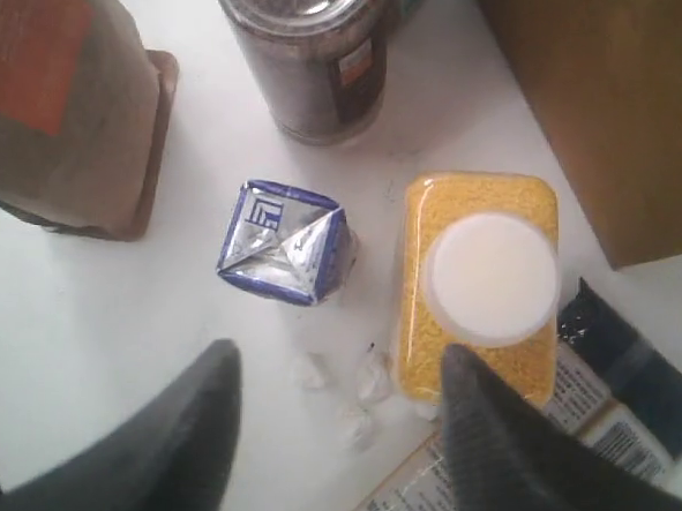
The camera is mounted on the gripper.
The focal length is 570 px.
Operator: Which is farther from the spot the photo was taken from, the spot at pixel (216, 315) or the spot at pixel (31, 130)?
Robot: spot at pixel (216, 315)
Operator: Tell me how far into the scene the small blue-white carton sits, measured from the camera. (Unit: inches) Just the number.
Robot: 9.1
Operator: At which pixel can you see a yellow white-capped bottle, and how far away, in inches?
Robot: (479, 288), 6.5 inches
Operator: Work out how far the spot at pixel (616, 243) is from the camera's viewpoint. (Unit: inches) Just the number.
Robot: 11.9
